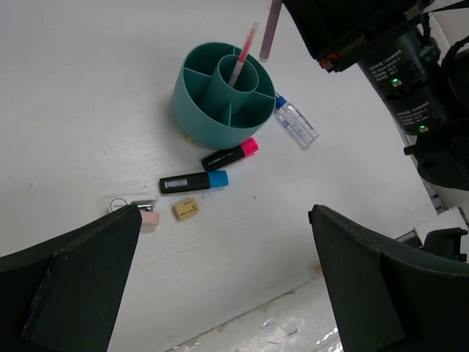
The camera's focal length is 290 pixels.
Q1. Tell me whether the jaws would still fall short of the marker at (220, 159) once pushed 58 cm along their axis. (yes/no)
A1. No

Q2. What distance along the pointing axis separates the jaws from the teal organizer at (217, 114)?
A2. Approximately 27 cm

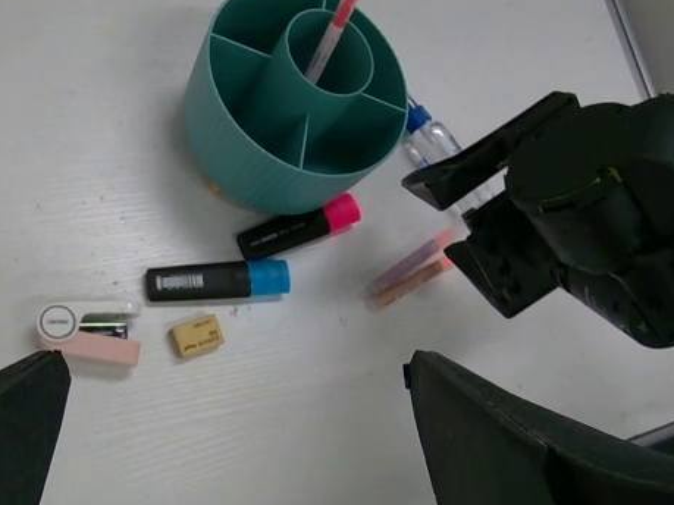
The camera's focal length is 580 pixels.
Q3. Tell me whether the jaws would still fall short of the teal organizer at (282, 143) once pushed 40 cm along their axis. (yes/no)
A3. No

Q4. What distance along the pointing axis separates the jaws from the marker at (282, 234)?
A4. Approximately 23 cm

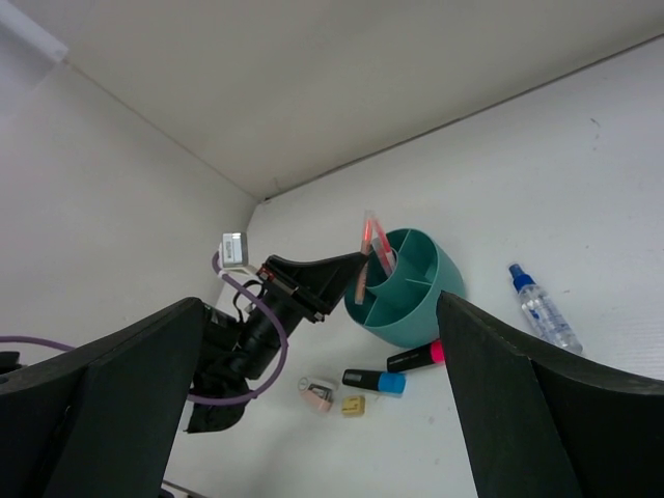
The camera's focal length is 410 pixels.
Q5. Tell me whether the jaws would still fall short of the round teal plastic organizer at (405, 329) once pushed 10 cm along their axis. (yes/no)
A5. Yes

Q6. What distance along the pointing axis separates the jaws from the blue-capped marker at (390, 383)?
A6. Approximately 13 cm

